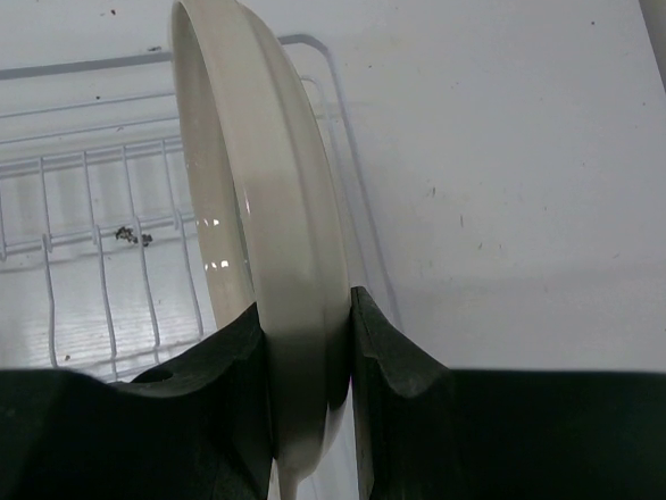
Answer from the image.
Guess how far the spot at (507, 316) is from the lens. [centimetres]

I'd say 40.3 centimetres.

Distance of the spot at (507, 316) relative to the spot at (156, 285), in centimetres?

Close to 30.4 centimetres.

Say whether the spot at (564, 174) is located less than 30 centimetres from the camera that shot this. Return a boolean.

False

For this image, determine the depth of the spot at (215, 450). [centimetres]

Roughly 6.4 centimetres.

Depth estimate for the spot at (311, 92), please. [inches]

Looks like 16.1 inches.

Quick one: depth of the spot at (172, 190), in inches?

14.7 inches, roughly.

